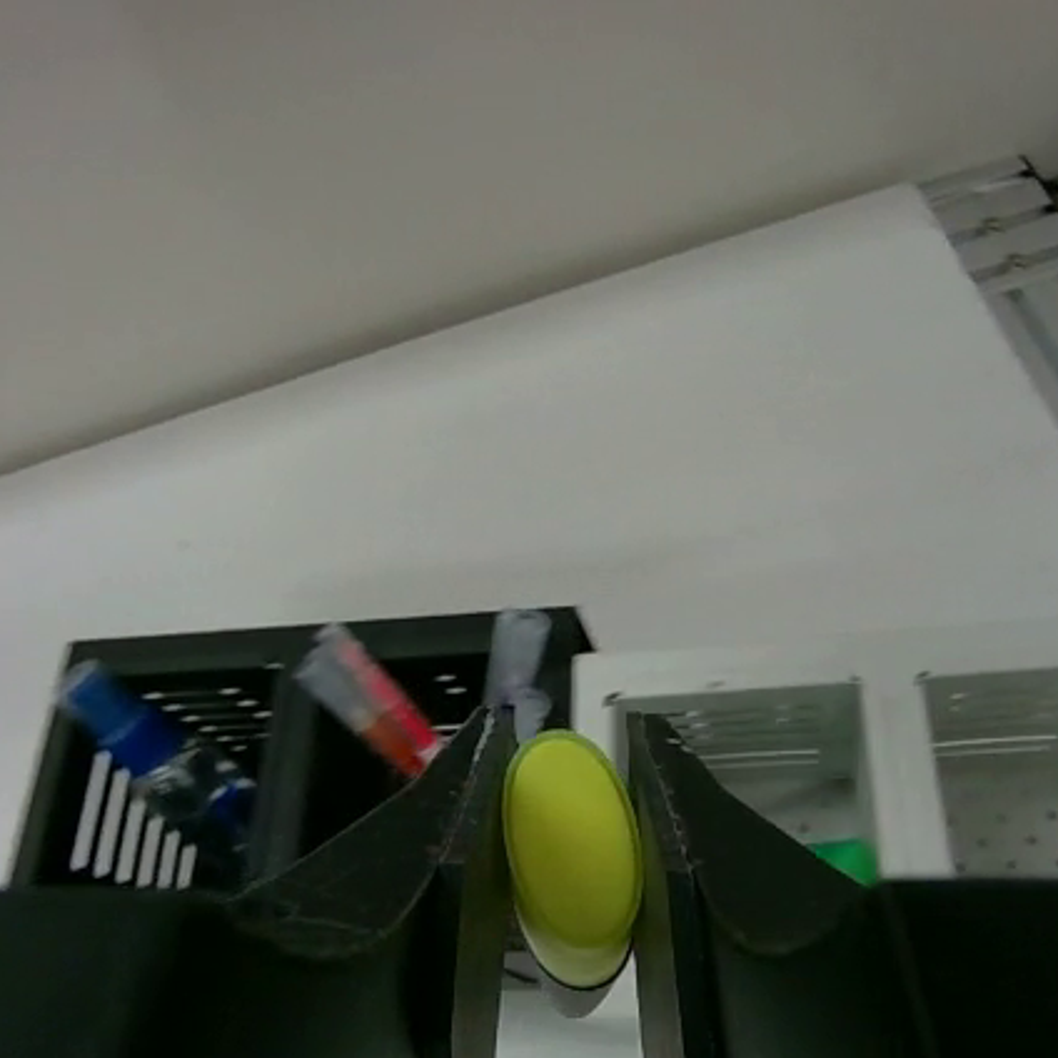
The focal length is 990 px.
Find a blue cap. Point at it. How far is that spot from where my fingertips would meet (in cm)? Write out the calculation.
Where the fingertips would meet: at (568, 732), depth ~ 14.9 cm
Blue cap: at (131, 729), depth ~ 33.3 cm
Forward = object depth - fingertip depth = 33.3 - 14.9 = 18.4 cm
Right of the fingertips ~ -14.9 cm
Down from the fingertips ~ 2.5 cm
Straight-line distance = sqrt(forward**2 + right**2 + down**2) = sqrt(18.4**2 + (-14.9)**2 + 2.5**2) = 23.8 cm
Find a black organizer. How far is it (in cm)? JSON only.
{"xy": [223, 684], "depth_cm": 33.9}
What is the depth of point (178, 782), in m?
0.34
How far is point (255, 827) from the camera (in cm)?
30.5
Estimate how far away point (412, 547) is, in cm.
49.4
